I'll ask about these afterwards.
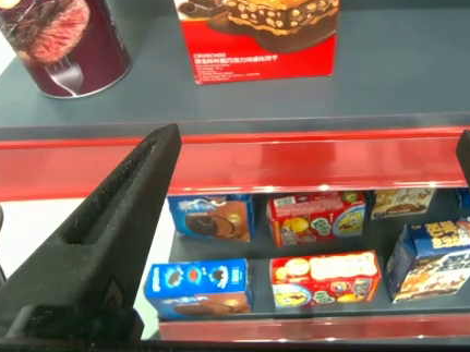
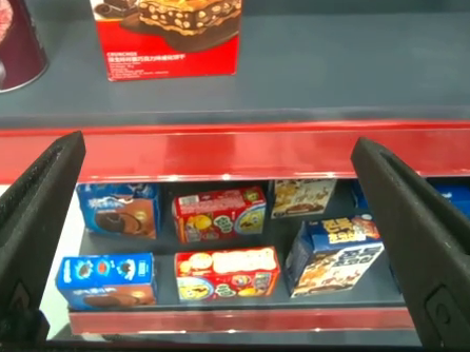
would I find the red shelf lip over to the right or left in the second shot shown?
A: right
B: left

B

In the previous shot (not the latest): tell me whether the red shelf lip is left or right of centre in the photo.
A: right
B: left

A

